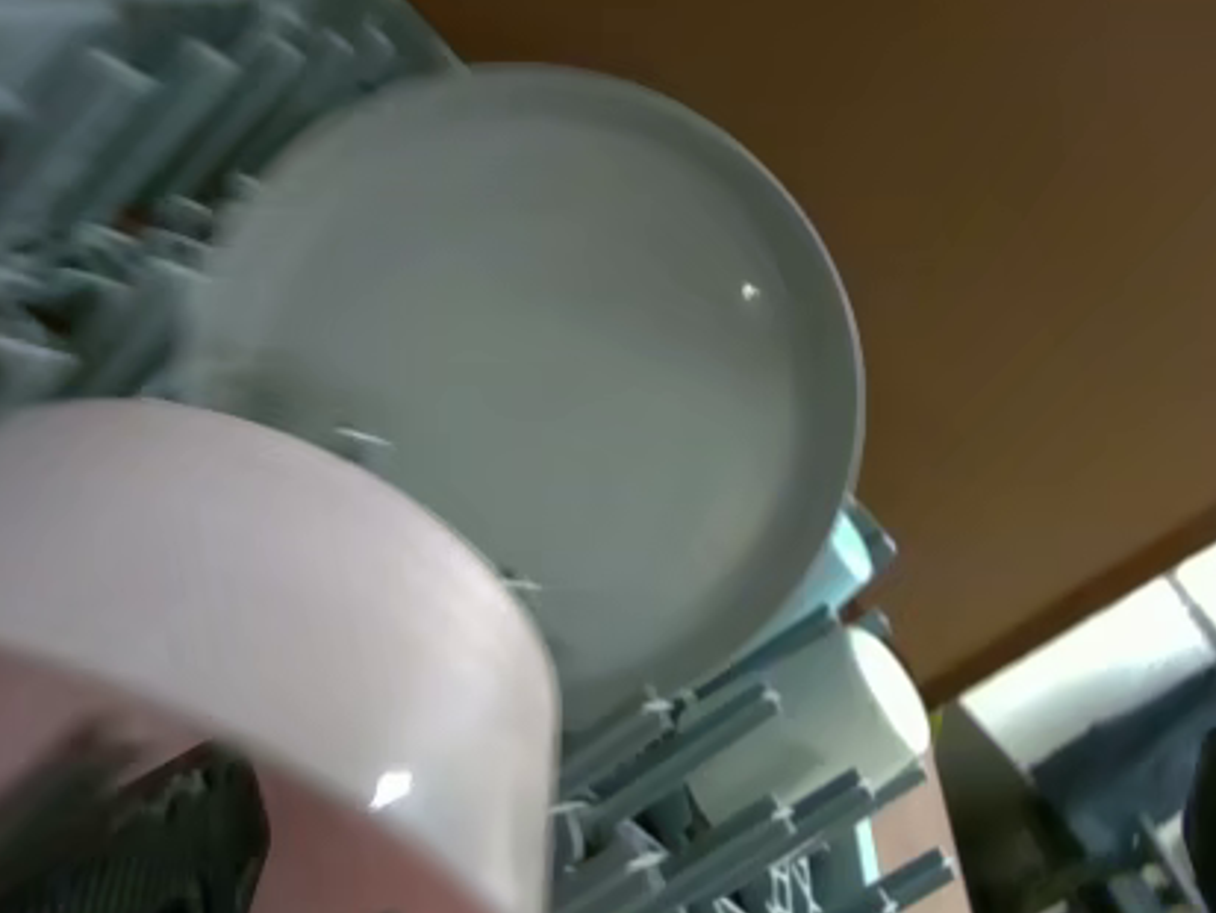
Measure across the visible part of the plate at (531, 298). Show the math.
Real size ≈ 17.6 cm
Edge pixels: (313, 134), (808, 570)
Size in the image = √((808 − 313)² + (570 − 134)²) = 660 px
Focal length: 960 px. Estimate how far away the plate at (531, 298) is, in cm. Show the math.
Distance from the camera = focal length × real size ÷ size in the image = 960 × 17.6 ÷ 660 = 25.6 cm
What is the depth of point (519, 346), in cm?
27.3
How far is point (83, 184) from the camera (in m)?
0.325
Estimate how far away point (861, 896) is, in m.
0.374
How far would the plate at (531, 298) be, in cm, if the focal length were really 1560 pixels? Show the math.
Distance from the camera = focal length × real size ÷ size in the image = 1560 × 17.6 ÷ 660 = 41.6 cm
